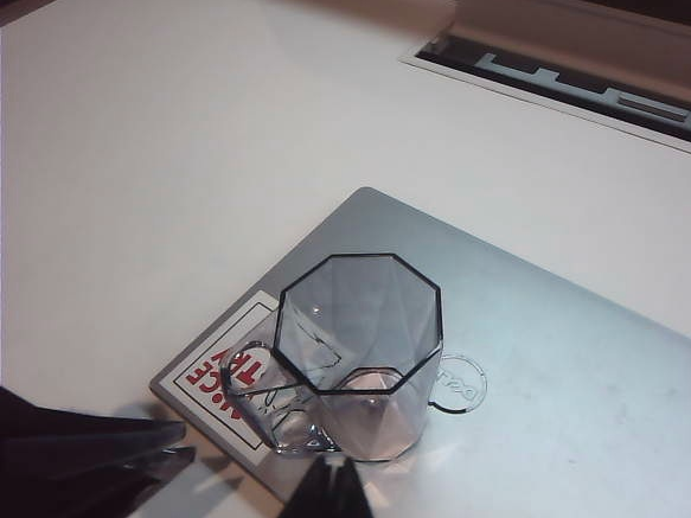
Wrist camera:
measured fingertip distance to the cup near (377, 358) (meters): 0.254
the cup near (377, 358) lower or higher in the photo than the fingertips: higher
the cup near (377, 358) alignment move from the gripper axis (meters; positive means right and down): [-0.001, 0.149]
